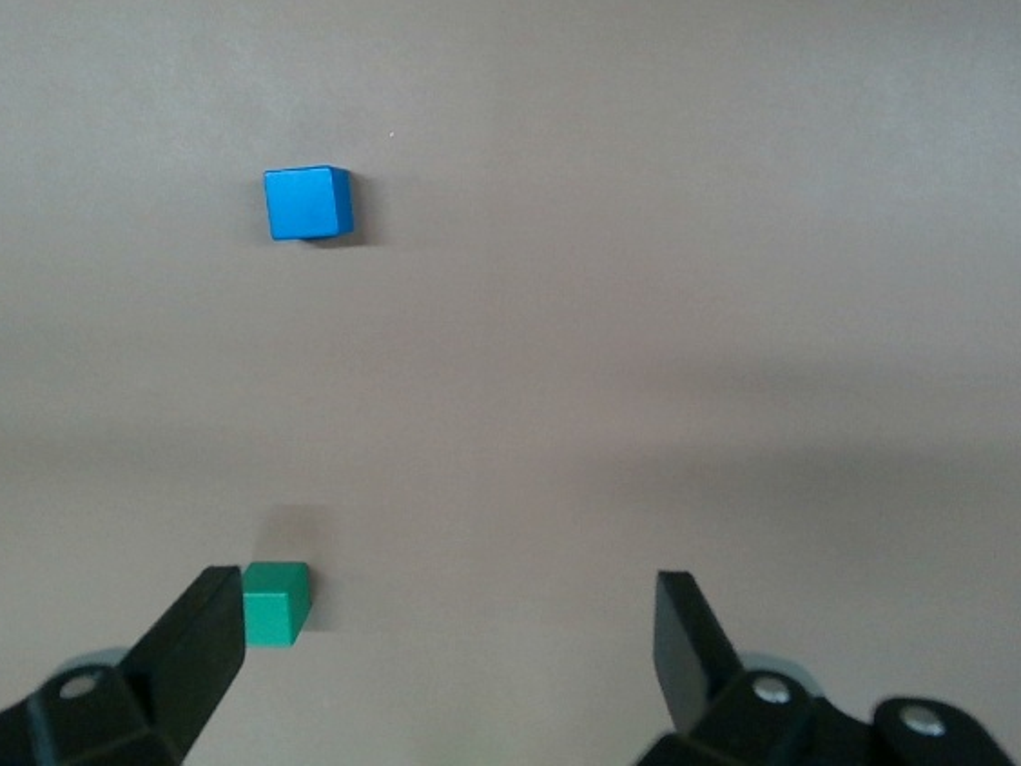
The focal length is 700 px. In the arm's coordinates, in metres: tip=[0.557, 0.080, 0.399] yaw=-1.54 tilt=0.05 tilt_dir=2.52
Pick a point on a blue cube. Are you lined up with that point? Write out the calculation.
Blue cube: at (305, 202)
Where the gripper would land: (500, 330)
Error right in the picture ≈ -0.133 m
Error up in the picture ≈ 0.100 m
Picture right, in the arm's axes = (cos(yaw), sin(yaw)) = (cos(-1.54), sin(-1.54)) = (0.031, -1.000)
Picture up, in the arm's axes = (-sin(yaw), cos(yaw)) = (1.000, 0.031)
Move = error right × picture right + error up × picture up = -0.133 × (0.031, -1.000) + 0.100 × (1.000, 0.031) = (0.096, 0.136) m
Goal = tip + move = (0.557, 0.080) + (0.096, 0.136) = (0.653, 0.216) m
Distance to move = √(0.096² + 0.136²) = 0.166 m
Lined up (within 0.02 m)? 0.166 ≥ 0.02, so no
